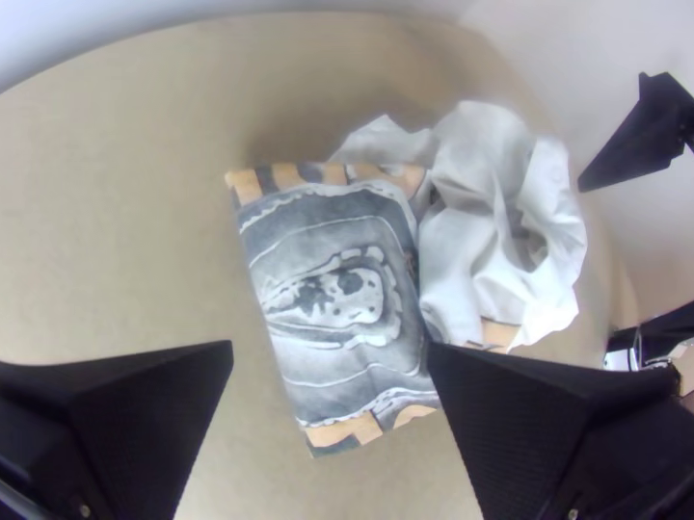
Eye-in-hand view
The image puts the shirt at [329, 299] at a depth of 6.9 inches.
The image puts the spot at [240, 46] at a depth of 11.0 inches.
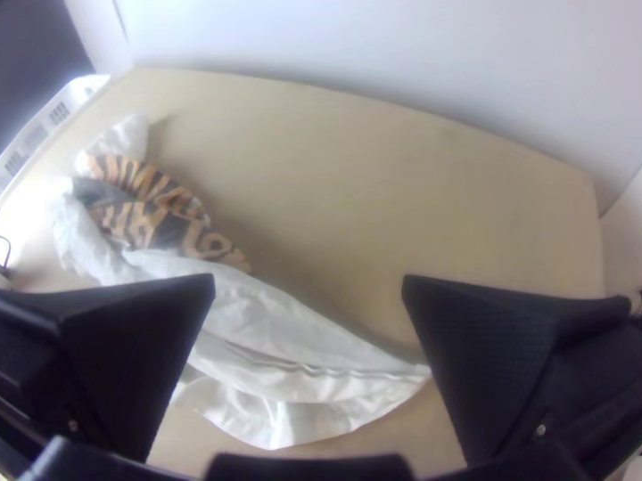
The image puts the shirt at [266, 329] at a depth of 11.5 inches.
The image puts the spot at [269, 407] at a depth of 11.0 inches.
